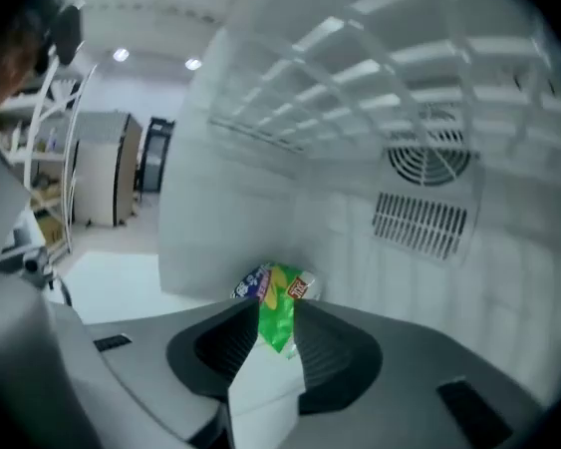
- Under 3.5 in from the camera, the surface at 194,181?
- Nope.
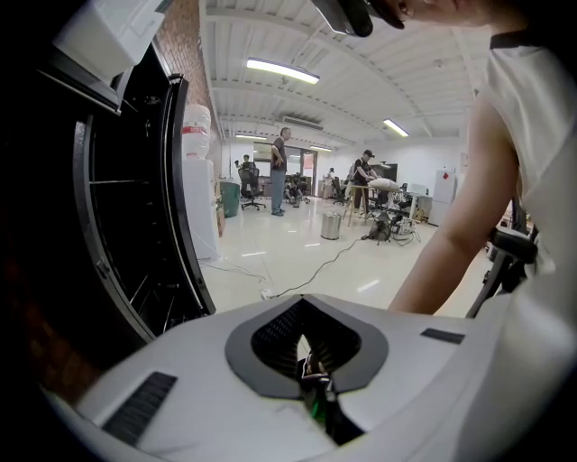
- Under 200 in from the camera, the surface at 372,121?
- Yep.
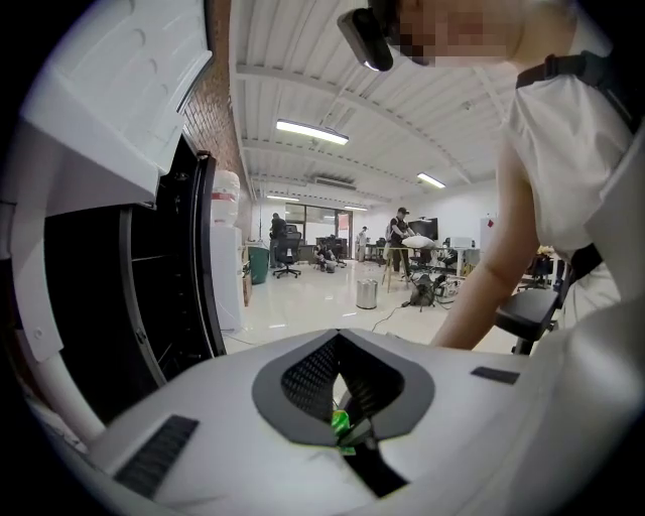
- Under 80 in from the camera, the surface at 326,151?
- Nope.
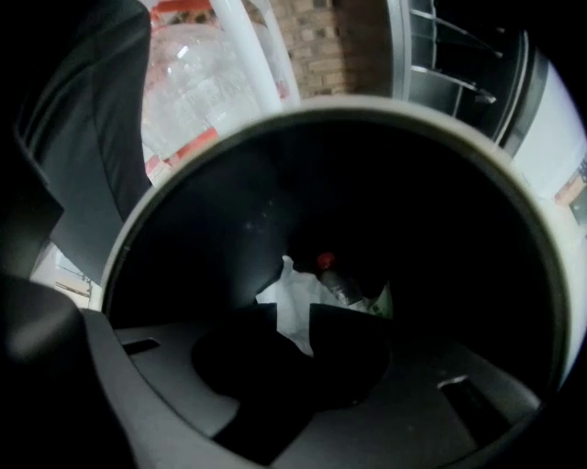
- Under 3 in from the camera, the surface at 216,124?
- Nope.
